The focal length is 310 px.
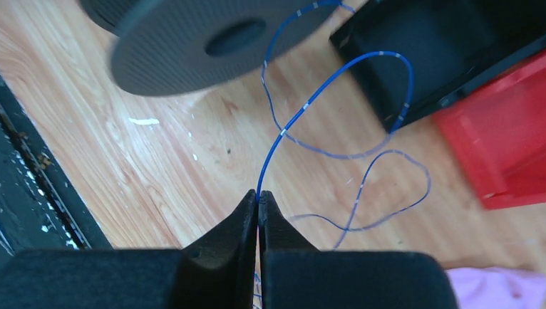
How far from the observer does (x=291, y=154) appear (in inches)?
13.77

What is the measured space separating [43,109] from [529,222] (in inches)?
22.60

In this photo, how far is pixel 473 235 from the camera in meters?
0.348

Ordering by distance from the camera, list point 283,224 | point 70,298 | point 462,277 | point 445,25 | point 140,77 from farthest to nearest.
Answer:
point 445,25 > point 462,277 > point 140,77 > point 283,224 > point 70,298

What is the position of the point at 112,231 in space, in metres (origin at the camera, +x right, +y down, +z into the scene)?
(-0.184, 0.088, 0.350)

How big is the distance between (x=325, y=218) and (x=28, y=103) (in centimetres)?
36.7

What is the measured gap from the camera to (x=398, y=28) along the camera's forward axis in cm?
34.8

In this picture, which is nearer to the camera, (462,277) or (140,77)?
(140,77)

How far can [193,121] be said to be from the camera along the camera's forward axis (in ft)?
1.150

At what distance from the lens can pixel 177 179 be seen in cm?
35.0

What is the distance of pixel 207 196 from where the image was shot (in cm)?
35.0

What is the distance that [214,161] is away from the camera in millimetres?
350

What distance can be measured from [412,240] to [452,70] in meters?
0.198

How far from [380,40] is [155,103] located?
0.874ft

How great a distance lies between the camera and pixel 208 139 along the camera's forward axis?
1.149 feet

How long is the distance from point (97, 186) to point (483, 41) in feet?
1.546

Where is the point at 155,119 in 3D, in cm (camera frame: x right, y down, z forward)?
(-13.4, -4.0, 35.1)

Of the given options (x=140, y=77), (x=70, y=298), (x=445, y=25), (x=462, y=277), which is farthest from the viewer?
(x=445, y=25)

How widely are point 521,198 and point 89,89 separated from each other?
470mm

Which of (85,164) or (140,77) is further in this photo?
(85,164)

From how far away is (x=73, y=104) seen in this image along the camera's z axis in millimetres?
352

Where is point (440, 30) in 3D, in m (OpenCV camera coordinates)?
(0.191, -0.141, 0.347)

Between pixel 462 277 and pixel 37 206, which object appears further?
pixel 37 206
